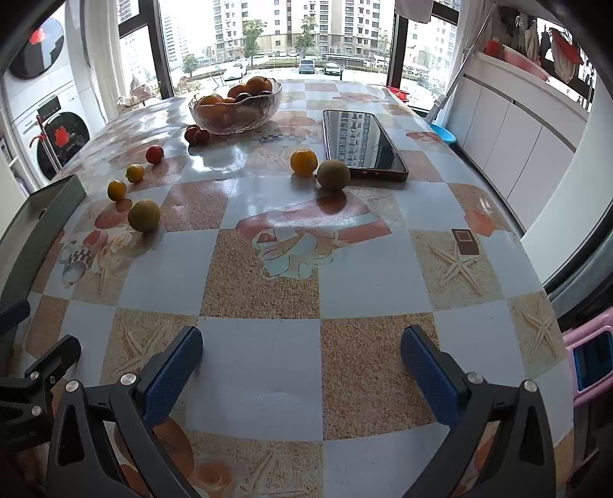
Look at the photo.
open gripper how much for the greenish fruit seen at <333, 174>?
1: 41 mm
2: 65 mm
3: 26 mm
3
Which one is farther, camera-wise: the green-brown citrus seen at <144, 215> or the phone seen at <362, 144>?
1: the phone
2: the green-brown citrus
1
